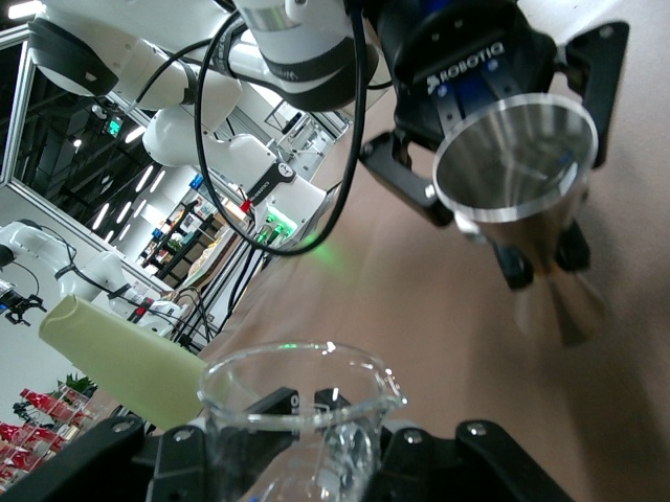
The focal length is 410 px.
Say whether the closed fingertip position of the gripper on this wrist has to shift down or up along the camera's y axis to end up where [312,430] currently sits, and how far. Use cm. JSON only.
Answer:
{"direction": "up", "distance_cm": 1.7}

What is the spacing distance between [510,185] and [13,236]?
1.775 metres

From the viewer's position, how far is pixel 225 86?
794 millimetres

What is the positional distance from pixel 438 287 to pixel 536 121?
9.18 inches

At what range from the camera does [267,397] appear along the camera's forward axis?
0.142m

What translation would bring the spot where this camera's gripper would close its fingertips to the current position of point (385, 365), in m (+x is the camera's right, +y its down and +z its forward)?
(0.052, 0.038, 0.187)

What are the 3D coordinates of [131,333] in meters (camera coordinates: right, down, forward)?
(-0.188, 0.073, 0.368)

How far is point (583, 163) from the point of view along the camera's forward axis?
137 mm

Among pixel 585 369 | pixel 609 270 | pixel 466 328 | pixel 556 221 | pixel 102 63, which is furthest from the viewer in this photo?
pixel 102 63

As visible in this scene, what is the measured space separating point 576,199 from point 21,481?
0.176 m

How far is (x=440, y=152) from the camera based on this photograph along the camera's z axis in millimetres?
164

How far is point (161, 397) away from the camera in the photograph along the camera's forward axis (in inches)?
14.32

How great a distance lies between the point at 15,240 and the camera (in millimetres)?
1437

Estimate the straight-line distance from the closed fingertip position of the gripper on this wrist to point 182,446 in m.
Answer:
0.066

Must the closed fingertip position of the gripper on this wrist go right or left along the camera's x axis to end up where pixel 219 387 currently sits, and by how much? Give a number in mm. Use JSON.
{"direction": "left", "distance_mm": 34}

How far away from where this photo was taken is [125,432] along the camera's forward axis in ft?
0.343

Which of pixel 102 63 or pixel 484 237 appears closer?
pixel 484 237

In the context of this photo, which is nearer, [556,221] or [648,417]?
[556,221]

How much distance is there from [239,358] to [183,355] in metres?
0.232

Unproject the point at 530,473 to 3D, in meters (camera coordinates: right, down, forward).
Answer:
(0.044, 0.051, 0.092)

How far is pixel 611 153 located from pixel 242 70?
12.83 inches

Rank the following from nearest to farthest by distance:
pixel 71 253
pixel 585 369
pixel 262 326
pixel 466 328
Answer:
pixel 585 369, pixel 466 328, pixel 262 326, pixel 71 253

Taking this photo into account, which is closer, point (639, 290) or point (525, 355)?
point (639, 290)

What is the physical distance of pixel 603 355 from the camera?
21.0cm

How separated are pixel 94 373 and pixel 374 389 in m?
0.295

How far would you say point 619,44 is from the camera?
0.562ft

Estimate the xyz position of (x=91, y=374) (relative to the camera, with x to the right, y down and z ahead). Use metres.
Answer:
(-0.220, 0.109, 0.358)
